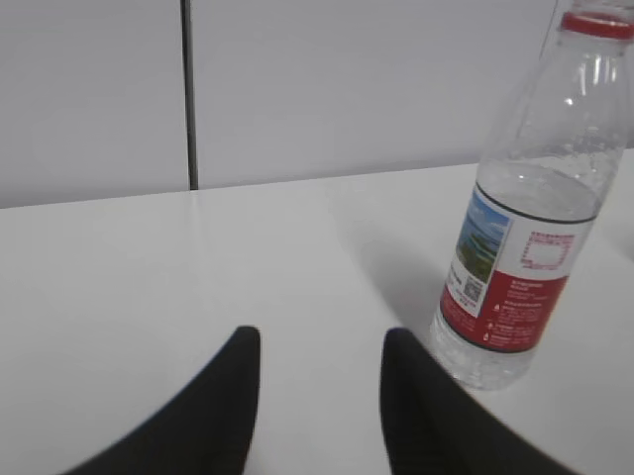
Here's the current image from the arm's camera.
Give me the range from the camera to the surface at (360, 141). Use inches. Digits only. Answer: 20.7
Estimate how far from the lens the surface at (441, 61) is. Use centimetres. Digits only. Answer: 51.1
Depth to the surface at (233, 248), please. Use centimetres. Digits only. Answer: 36.6
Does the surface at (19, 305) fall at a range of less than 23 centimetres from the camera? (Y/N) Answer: N
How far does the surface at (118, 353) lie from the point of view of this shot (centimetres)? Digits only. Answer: 27.2
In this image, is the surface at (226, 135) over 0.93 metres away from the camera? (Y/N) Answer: N
